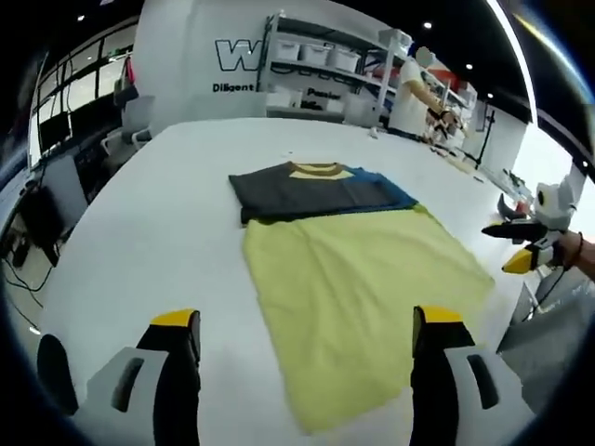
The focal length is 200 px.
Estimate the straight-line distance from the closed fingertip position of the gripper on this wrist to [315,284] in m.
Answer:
0.070

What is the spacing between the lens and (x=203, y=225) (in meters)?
0.238

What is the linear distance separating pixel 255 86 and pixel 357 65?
5.239 feet

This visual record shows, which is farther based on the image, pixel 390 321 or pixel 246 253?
pixel 246 253

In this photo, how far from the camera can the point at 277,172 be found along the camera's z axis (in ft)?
1.244

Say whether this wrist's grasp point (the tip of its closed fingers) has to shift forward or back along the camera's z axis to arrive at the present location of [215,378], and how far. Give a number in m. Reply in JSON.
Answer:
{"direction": "back", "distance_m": 0.019}

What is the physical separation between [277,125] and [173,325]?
84.4cm

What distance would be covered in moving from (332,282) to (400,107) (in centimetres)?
154.7

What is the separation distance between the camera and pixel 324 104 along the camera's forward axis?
212.7 centimetres

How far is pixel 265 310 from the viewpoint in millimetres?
163

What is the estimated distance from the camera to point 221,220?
25.1cm

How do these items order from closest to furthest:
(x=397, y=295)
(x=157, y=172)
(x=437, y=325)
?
(x=437, y=325) → (x=397, y=295) → (x=157, y=172)

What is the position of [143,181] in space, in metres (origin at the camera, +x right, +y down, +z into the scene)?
(-0.329, -0.085, 0.304)

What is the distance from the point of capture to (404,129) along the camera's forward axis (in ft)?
4.103

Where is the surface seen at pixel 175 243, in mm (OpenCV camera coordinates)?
(-155, 26, 204)

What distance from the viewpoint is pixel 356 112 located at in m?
2.042

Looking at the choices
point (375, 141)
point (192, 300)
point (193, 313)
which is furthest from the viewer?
point (375, 141)

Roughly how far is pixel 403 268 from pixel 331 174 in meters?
0.254

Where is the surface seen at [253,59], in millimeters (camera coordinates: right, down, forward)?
(-615, -2060, 1786)

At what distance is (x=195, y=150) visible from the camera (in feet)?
1.474

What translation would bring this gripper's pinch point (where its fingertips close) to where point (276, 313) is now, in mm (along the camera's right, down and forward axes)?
(-20, 31, 38)

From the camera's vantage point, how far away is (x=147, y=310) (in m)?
0.131

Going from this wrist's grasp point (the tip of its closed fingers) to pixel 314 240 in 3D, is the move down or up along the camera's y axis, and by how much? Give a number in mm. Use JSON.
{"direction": "up", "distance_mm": 29}

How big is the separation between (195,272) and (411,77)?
1632 mm

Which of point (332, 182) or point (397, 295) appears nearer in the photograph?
point (397, 295)

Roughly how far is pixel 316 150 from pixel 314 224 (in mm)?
347

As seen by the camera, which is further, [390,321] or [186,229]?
[186,229]
